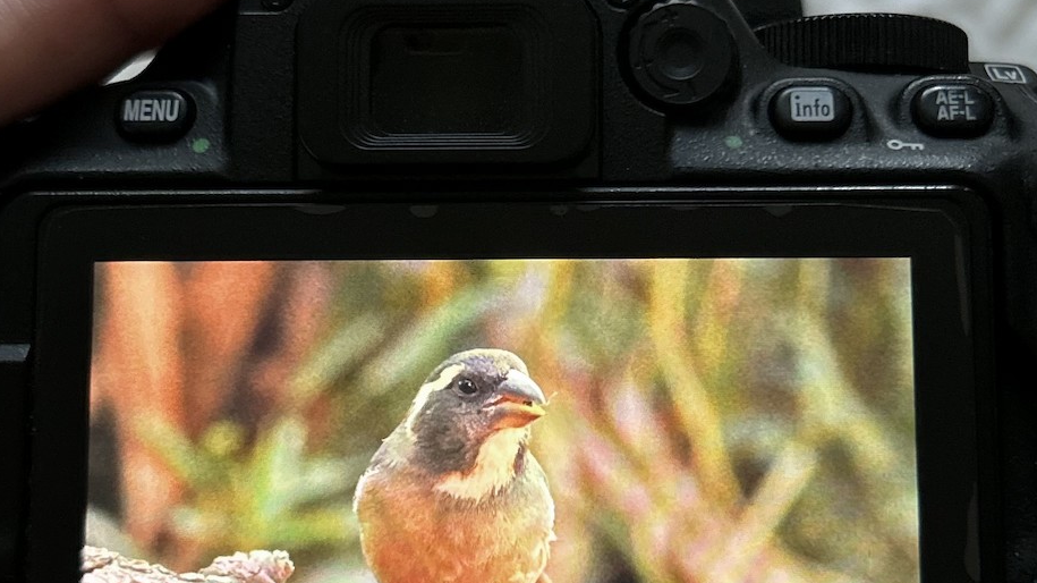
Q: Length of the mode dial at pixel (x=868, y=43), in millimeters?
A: 18 millimeters
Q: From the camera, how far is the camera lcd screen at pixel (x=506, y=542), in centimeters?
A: 15.9 centimeters
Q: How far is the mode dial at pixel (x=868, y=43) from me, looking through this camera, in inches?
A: 6.4 inches
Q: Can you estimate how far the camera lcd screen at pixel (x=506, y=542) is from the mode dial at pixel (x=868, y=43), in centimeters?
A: 5.3 centimeters
